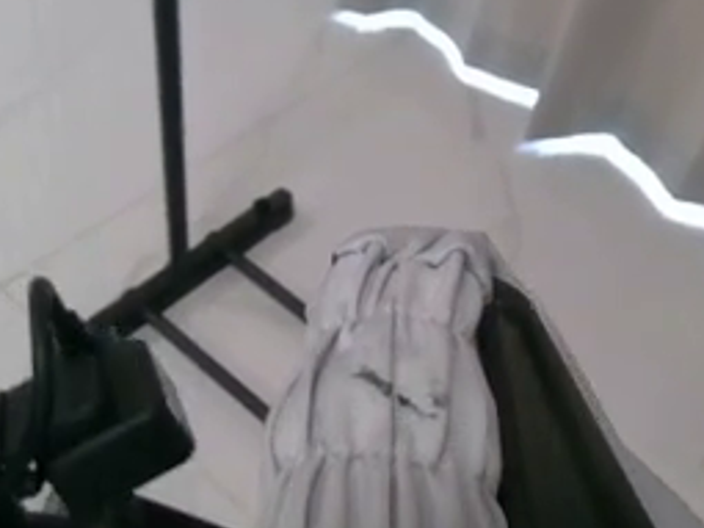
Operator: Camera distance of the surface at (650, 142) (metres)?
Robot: Around 1.36 m.
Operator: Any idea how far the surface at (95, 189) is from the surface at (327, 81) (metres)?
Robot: About 0.43 m, straight-line.
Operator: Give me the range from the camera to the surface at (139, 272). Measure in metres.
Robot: It's roughly 1.18 m from the lens.
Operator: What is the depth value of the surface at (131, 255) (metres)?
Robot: Maybe 1.19 m.
